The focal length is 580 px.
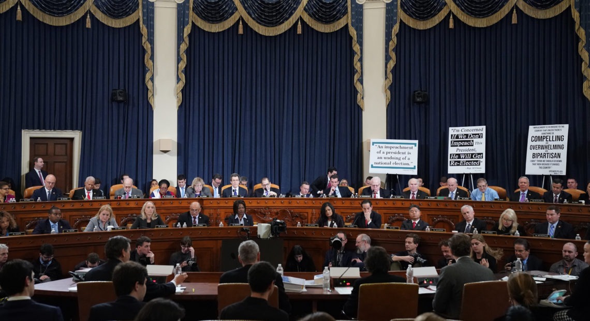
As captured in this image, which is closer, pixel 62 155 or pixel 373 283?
pixel 373 283

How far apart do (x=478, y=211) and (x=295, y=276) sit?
4608 millimetres

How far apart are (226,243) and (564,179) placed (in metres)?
7.62

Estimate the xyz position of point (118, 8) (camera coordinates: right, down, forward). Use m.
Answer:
(-3.93, -3.38, 12.88)

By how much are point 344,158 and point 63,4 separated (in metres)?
6.99

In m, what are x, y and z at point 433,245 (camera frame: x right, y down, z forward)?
(1.90, 1.16, 7.96)

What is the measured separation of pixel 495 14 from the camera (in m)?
12.3

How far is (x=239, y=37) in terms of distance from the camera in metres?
13.5

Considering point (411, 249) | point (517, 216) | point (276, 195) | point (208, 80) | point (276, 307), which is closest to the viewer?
point (276, 307)

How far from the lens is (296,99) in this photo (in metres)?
13.4

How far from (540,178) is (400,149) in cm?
286

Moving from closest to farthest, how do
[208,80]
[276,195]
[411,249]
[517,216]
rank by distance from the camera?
[411,249] < [517,216] < [276,195] < [208,80]

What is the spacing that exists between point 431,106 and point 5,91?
9243mm

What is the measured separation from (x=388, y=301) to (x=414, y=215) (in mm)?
4448

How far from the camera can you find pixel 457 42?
12828 mm

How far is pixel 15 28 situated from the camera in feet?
40.6

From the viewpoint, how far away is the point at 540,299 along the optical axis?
545 centimetres

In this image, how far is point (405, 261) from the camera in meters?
7.41

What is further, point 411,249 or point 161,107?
point 161,107

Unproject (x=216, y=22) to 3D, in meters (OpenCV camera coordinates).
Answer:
(-1.80, -3.15, 13.24)

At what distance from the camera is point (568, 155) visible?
38.0 ft

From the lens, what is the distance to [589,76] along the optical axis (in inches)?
448

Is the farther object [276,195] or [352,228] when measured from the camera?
[276,195]
